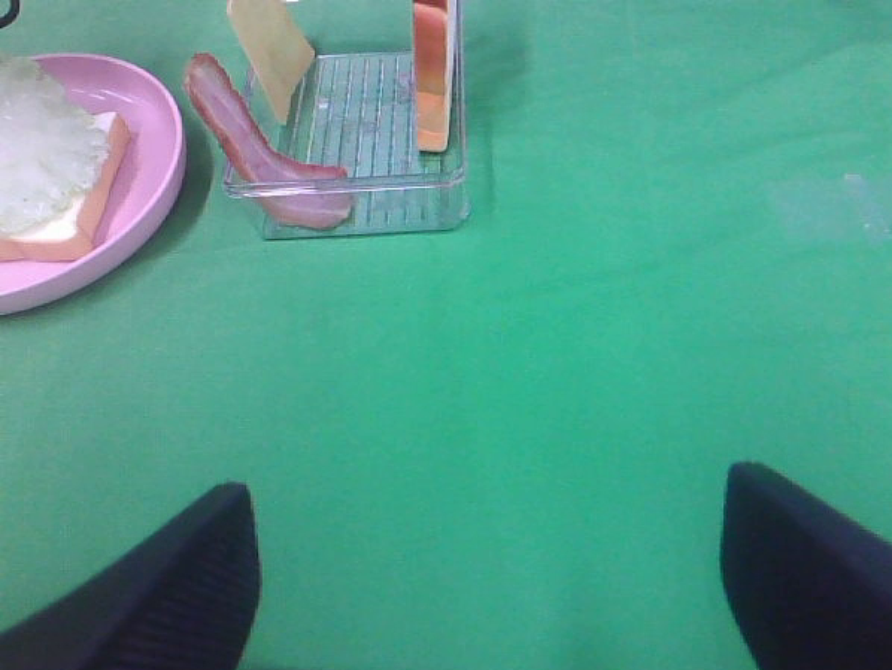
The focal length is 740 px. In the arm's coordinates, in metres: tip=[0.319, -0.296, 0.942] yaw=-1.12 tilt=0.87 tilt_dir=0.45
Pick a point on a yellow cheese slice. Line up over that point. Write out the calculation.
Yellow cheese slice: pixel (279, 52)
Where the gripper would land: (462, 657)
Error right in the picture ~ -0.116 m
Error up in the picture ~ 0.357 m
Picture right, in the arm's axes = (cos(yaw), sin(yaw)) = (cos(-1.12), sin(-1.12)) = (0.436, -0.900)
Picture up, in the arm's axes = (-sin(yaw), cos(yaw)) = (0.900, 0.436)
Move = error right * picture right + error up * picture up = -0.116 * (0.436, -0.900) + 0.357 * (0.900, 0.436) = (0.271, 0.260) m
New position = tip + move = (0.319, -0.296) + (0.271, 0.260) = (0.590, -0.036) m
Length of the move = sqrt(0.271**2 + 0.260**2) = 0.376 m
Lined up before moving (within 0.02 m)? 0.376 >= 0.02, so no
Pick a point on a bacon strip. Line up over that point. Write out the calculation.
Bacon strip: pixel (224, 111)
Where the gripper would land: (462, 657)
Error right in the picture ~ -0.125 m
Error up in the picture ~ 0.260 m
Picture right, in the arm's axes = (cos(yaw), sin(yaw)) = (cos(-1.12), sin(-1.12)) = (0.436, -0.900)
Picture up, in the arm's axes = (-sin(yaw), cos(yaw)) = (0.900, 0.436)
Move = error right * picture right + error up * picture up = -0.125 * (0.436, -0.900) + 0.260 * (0.900, 0.436) = (0.180, 0.226) m
New position = tip + move = (0.319, -0.296) + (0.180, 0.226) = (0.499, -0.070) m
Length of the move = sqrt(0.180**2 + 0.226**2) = 0.289 m
Lined up before moving (within 0.02 m)? 0.289 >= 0.02, so no
